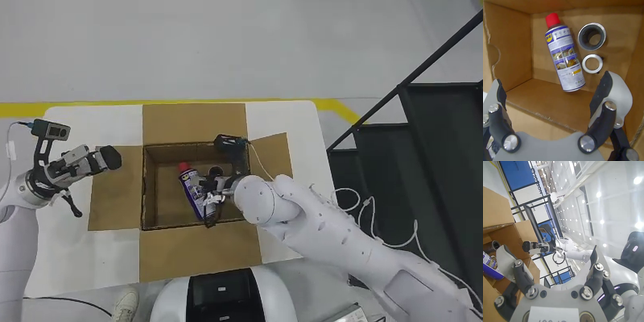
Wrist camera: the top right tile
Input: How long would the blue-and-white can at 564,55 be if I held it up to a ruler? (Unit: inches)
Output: About 7.8 inches.
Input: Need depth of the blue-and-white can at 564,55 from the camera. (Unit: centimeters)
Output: About 23.7 centimeters.
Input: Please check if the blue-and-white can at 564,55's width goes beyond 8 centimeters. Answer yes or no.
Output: No.
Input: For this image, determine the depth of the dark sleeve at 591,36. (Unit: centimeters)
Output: About 24.8 centimeters.
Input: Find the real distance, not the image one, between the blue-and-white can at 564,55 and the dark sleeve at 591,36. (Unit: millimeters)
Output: About 86 millimeters.
